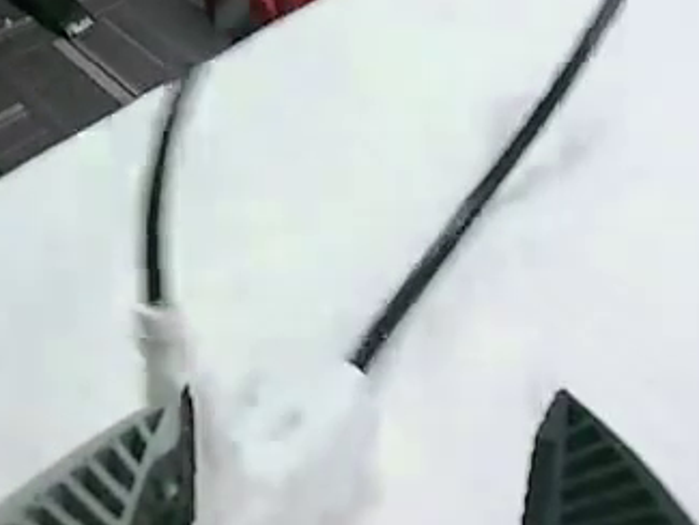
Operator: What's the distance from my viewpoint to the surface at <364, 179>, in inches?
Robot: 11.2 in.
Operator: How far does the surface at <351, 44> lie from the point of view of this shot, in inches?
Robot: 13.0 in.
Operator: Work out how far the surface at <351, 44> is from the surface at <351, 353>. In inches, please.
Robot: 5.1 in.
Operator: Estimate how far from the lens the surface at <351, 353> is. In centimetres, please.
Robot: 24.3 cm.
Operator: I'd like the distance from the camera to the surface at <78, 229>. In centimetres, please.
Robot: 28.4 cm.
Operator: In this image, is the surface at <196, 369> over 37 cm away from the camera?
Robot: No.
